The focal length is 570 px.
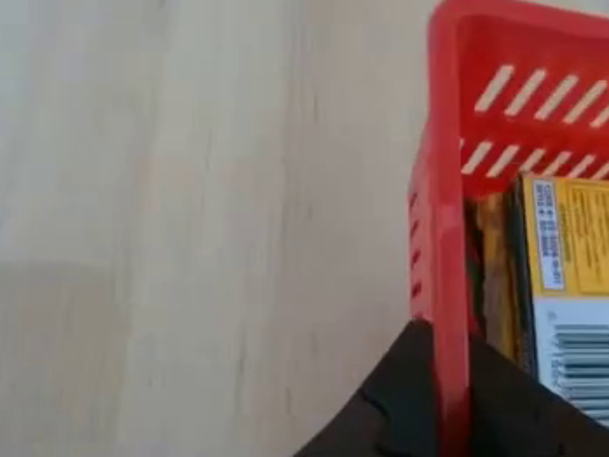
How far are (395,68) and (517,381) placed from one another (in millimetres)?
175

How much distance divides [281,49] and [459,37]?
0.133 m

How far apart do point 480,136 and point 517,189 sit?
0.58 inches

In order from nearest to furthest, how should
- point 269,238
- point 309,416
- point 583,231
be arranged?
point 583,231 < point 309,416 < point 269,238

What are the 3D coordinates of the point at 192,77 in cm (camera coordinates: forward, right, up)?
(22.4, -4.1, 5.7)

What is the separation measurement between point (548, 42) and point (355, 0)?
0.148 metres

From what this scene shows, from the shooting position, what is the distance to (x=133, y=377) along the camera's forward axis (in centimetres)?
18.4

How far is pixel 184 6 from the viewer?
0.774ft

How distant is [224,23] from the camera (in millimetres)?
233

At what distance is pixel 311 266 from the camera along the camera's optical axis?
0.647 feet

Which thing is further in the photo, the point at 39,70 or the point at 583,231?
the point at 39,70

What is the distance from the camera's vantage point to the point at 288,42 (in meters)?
0.231

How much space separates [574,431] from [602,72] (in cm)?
8.1

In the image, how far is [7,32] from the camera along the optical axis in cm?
23.0

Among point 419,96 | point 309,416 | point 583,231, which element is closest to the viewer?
point 583,231

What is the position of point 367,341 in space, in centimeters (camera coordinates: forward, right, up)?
(18.8, 2.1, -3.8)

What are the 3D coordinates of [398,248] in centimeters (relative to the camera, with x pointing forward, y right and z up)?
(19.9, 3.4, -0.7)

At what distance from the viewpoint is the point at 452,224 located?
8.7cm

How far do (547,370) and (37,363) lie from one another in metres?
0.152

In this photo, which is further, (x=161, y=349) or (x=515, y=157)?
(x=161, y=349)

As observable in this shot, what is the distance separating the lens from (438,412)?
2.86 inches

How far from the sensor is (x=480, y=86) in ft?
0.380
